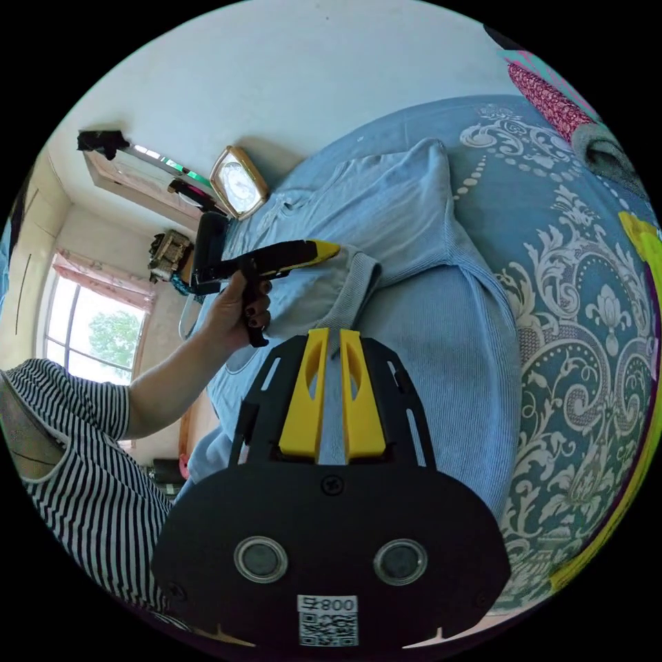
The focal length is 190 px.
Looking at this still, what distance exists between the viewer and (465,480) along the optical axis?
0.427 ft

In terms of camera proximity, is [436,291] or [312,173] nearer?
[436,291]

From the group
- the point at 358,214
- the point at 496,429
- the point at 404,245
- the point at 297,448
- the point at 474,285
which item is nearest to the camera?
the point at 297,448

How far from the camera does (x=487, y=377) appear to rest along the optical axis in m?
0.151

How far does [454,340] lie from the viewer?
0.607ft

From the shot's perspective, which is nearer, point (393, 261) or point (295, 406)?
point (295, 406)

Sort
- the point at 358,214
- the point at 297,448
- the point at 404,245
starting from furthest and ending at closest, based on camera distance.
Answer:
the point at 358,214
the point at 404,245
the point at 297,448

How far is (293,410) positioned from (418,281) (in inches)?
9.02

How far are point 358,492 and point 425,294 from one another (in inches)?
9.05

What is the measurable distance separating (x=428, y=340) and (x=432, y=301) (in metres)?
0.048

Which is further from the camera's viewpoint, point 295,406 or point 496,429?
point 496,429

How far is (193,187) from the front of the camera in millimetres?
994

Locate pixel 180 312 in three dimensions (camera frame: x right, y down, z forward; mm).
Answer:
(-2848, -467, 2922)

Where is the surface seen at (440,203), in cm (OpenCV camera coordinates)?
(15.1, -18.9, 21.0)

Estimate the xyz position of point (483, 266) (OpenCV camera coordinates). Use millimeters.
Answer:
(161, -76, 162)

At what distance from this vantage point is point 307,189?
1.929 ft

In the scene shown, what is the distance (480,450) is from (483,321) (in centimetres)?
12.6

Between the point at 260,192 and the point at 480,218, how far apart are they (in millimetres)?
1160

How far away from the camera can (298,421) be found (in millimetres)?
68

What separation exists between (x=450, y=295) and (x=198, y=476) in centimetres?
65.3

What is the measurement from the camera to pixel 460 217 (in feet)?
0.690

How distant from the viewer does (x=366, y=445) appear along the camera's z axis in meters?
0.061

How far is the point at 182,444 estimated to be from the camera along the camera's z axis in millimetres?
2998
